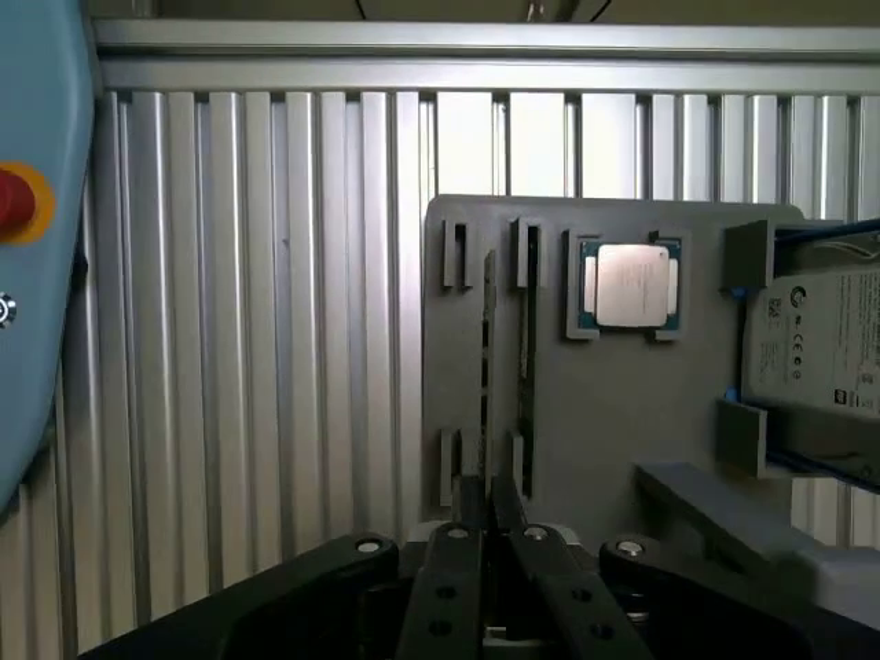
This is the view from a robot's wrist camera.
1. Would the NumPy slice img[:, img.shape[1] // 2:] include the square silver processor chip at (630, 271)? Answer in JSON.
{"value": "yes"}
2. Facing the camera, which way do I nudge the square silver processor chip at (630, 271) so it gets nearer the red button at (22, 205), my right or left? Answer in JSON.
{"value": "right"}
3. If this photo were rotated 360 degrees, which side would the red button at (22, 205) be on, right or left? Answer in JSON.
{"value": "left"}
